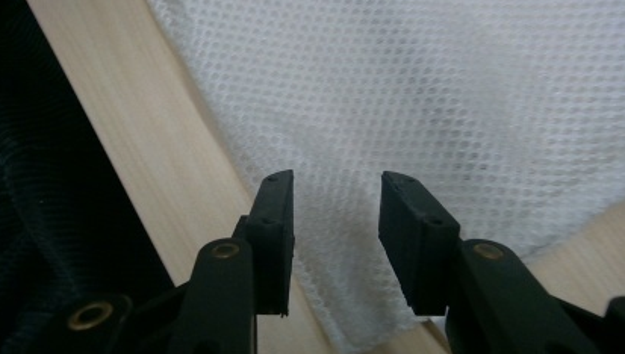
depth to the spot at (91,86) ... 0.149 meters.
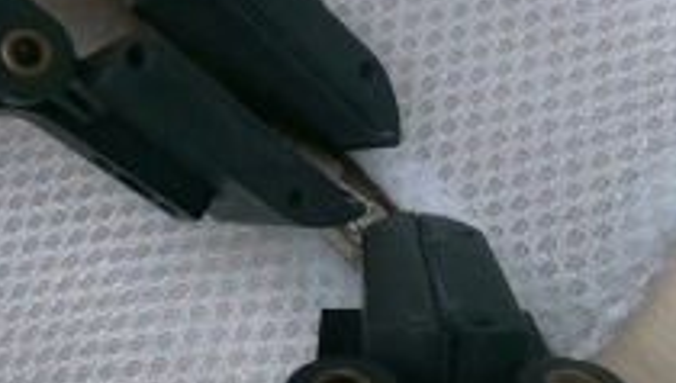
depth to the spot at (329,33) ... 0.100 meters.
